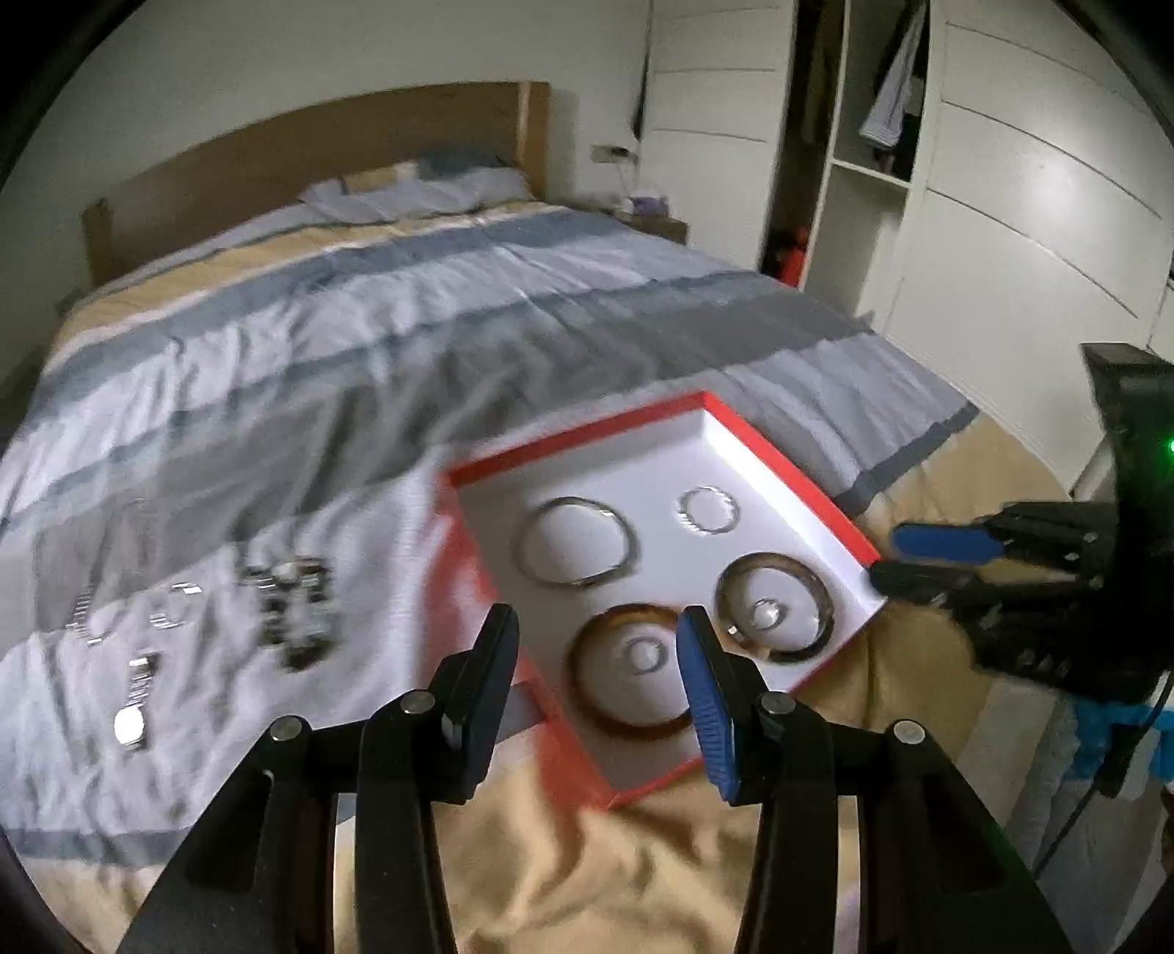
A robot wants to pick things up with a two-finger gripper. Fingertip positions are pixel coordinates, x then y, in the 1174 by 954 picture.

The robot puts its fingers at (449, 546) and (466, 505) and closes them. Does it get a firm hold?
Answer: No

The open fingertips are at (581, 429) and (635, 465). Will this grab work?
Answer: Yes

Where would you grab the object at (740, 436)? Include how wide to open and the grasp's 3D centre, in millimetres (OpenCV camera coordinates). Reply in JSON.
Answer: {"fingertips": [[432, 535], [483, 514]], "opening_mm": 33, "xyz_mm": [-81, 14, 258]}

